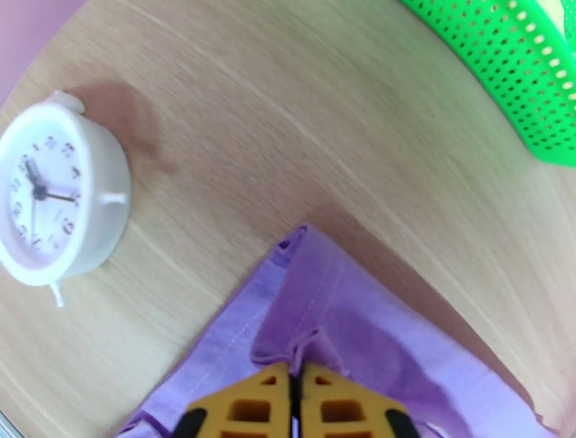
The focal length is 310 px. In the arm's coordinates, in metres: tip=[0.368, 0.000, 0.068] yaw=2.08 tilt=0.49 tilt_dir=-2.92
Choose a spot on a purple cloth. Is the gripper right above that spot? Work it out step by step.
Purple cloth: at (309, 305)
Where the gripper would land: (278, 318)
Offset right in the picture ≈ 0.016 m
Offset up in the picture ≈ 0.007 m
Picture right, in the arm's axes = (cos(yaw), sin(yaw)) = (cos(2.08), sin(2.08)) = (-0.487, 0.873)
Picture up, in the arm's axes = (-sin(yaw), cos(yaw)) = (-0.873, -0.487)
Move = offset right × picture right + offset up × picture up = 0.016 × (-0.487, 0.873) + 0.007 × (-0.873, -0.487) = (-0.014, 0.011) m
Target = tip + move = (0.368, 0.000) + (-0.014, 0.011) = (0.354, 0.011) m
Length of the move = √((-0.014)² + 0.011²) = 0.018 m
Lined up (within 0.02 m)? 0.018 < 0.02, so yes
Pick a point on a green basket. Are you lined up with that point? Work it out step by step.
Green basket: at (508, 43)
Where the gripper would land: (278, 318)
Offset right in the picture ≈ 0.112 m
Offset up in the picture ≈ 0.146 m
Picture right, in the arm's axes = (cos(yaw), sin(yaw)) = (cos(2.08), sin(2.08)) = (-0.487, 0.873)
Picture up, in the arm's axes = (-sin(yaw), cos(yaw)) = (-0.873, -0.487)
Move = offset right × picture right + offset up × picture up = 0.112 × (-0.487, 0.873) + 0.146 × (-0.873, -0.487) = (-0.182, 0.027) m
Target = tip + move = (0.368, 0.000) + (-0.182, 0.027) = (0.186, 0.027) m
Length of the move = √((-0.182)² + 0.027²) = 0.184 m
Lined up (within 0.02 m)? 0.184 ≥ 0.02, so no
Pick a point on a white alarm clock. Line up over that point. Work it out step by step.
White alarm clock: at (65, 173)
Where the gripper would land: (278, 318)
Offset right in the picture ≈ -0.105 m
Offset up in the picture ≈ 0.071 m
Picture right, in the arm's axes = (cos(yaw), sin(yaw)) = (cos(2.08), sin(2.08)) = (-0.487, 0.873)
Picture up, in the arm's axes = (-sin(yaw), cos(yaw)) = (-0.873, -0.487)
Move = offset right × picture right + offset up × picture up = -0.105 × (-0.487, 0.873) + 0.071 × (-0.873, -0.487) = (-0.011, -0.126) m
Target = tip + move = (0.368, 0.000) + (-0.011, -0.126) = (0.357, -0.126) m
Length of the move = √((-0.011)² + (-0.126)²) = 0.126 m
Lined up before moving (within 0.02 m)? 0.126 ≥ 0.02, so no
